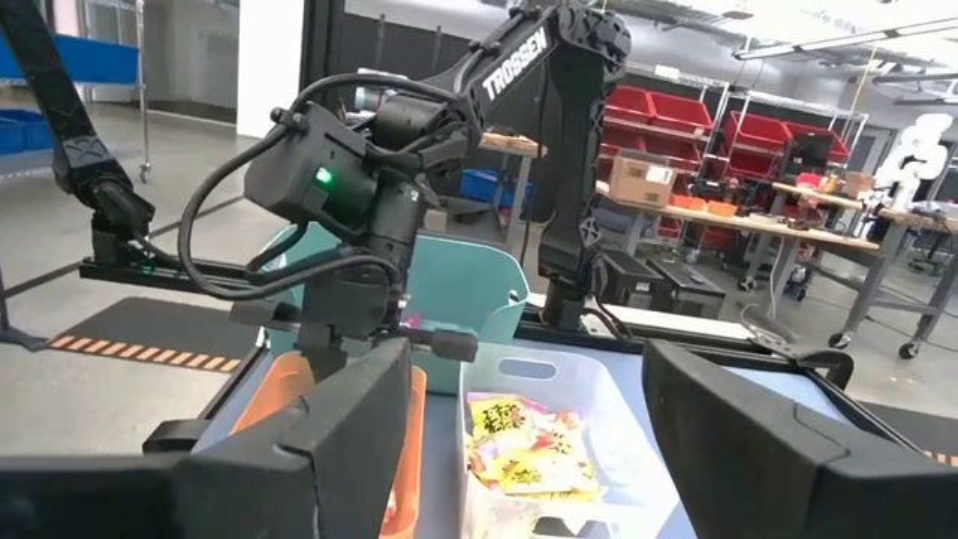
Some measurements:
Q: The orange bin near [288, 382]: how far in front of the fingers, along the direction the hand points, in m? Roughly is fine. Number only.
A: 0.25
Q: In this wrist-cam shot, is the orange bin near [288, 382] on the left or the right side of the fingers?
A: left
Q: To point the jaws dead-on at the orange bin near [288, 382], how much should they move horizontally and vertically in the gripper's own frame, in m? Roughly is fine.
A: left by 0.18, then down by 0.18
